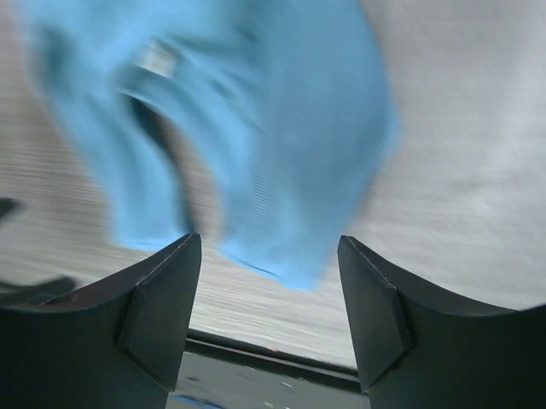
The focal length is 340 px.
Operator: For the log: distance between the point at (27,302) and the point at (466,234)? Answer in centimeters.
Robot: approx. 24.2 cm
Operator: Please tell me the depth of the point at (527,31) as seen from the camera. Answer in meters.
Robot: approx. 0.148 m
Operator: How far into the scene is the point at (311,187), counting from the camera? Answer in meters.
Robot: approx. 0.190 m
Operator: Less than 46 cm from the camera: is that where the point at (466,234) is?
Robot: yes
